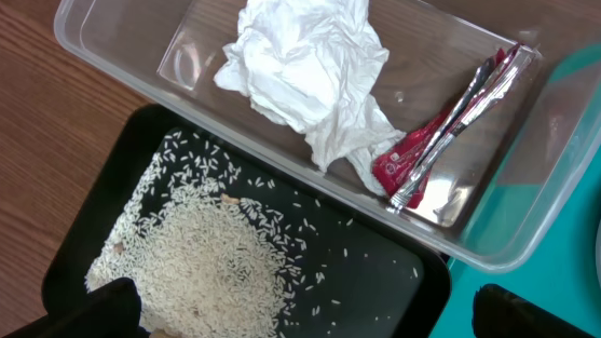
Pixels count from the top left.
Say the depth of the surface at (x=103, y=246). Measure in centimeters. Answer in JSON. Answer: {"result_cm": 31.3}
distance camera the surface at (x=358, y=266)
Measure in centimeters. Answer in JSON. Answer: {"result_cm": 28.0}
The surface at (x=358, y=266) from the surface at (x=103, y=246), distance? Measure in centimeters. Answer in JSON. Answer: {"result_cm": 22.6}
